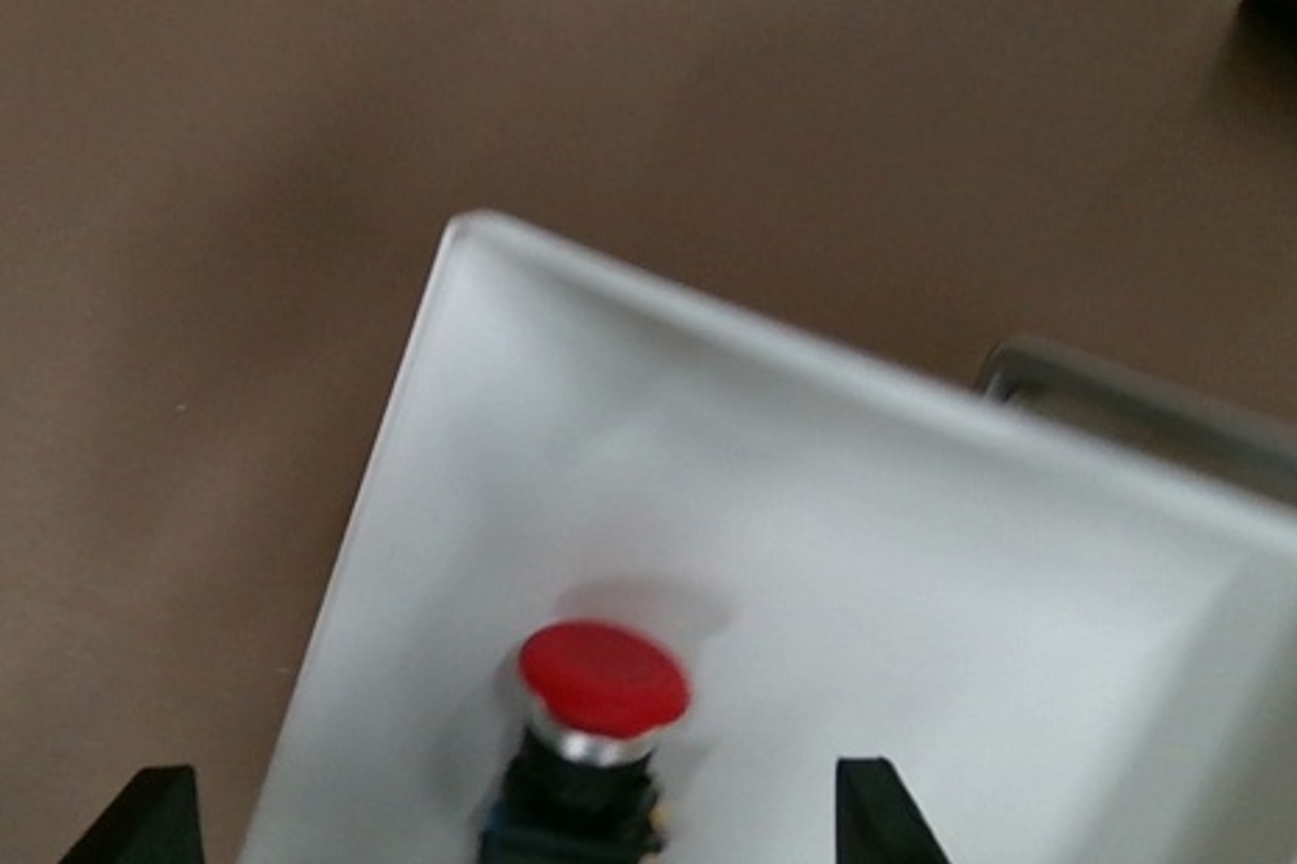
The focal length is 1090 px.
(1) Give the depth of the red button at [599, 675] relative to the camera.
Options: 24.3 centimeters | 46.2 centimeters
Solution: 24.3 centimeters
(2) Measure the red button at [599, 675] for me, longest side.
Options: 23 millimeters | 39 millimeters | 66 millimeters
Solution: 39 millimeters
